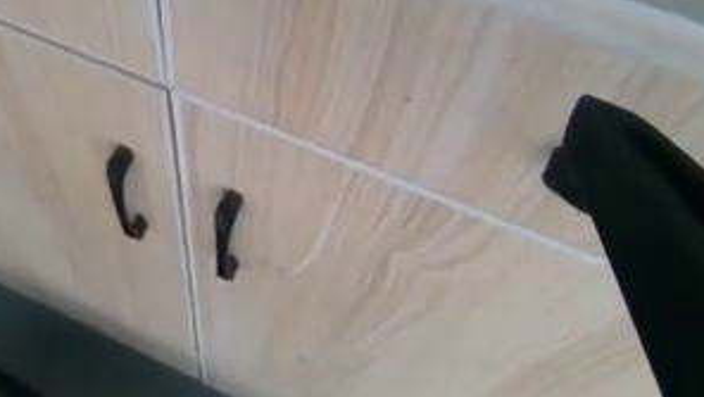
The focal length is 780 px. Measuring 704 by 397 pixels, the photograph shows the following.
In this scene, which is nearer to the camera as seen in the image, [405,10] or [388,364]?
[405,10]

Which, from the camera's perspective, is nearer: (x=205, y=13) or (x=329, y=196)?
(x=205, y=13)

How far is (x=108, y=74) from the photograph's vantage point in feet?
1.239

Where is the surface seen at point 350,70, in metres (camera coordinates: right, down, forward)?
(-0.002, -0.050, 0.303)

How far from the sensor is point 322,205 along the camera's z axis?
42.2 centimetres

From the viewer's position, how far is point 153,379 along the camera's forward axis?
3.470 ft

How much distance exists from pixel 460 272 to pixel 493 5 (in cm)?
21.3

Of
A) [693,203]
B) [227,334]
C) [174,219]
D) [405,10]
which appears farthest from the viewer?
[227,334]

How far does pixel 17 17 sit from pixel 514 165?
0.241 m

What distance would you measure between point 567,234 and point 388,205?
0.082m

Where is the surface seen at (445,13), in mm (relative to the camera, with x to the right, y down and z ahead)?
(29, -60, 258)

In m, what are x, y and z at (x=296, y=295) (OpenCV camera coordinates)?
(-0.044, 0.072, 0.578)

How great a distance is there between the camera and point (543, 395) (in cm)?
56.7

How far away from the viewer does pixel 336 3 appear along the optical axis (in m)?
0.271

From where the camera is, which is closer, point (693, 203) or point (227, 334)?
point (693, 203)

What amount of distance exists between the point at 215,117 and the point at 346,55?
0.338ft

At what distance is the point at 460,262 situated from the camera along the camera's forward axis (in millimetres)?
424

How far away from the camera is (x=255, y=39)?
30.7 cm

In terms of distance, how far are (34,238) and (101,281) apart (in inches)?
3.44

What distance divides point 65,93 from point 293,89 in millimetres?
163

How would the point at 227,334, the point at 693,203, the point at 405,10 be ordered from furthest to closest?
1. the point at 227,334
2. the point at 405,10
3. the point at 693,203

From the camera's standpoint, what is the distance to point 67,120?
448 mm

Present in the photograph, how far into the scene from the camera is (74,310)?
993 millimetres
